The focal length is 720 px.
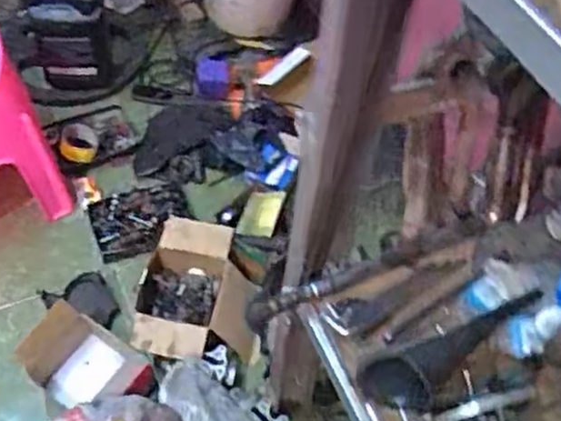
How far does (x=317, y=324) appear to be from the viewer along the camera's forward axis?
93.9 centimetres

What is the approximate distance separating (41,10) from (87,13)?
0.12 meters

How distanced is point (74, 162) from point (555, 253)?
3.566 feet

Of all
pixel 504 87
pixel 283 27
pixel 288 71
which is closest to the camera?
pixel 504 87

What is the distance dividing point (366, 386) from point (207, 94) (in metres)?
1.08

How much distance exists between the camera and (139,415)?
3.867ft

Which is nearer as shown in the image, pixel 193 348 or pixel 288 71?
pixel 193 348

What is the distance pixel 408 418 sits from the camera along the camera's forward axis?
857mm

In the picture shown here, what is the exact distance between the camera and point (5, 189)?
5.594 feet

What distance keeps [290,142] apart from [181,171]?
26.7cm

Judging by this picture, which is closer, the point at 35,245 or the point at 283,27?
the point at 35,245

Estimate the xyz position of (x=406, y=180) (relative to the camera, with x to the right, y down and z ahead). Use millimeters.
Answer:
(161, -38, 951)

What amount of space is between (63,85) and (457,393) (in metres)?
1.31

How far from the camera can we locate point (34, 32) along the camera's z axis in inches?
68.26

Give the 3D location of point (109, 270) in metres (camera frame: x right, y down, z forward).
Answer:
(-0.367, 0.129, 1.526)

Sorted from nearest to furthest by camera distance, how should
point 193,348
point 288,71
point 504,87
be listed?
point 504,87, point 193,348, point 288,71

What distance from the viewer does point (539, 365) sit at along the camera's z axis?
911 mm

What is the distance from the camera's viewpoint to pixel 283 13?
1871 mm

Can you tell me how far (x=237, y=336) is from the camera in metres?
1.43

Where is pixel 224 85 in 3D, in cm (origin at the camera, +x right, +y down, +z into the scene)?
(-14.0, -31.0, 179.3)

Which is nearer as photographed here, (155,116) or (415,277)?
(415,277)

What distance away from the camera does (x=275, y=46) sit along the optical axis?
1.94m

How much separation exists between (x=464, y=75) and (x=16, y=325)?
40.73 inches
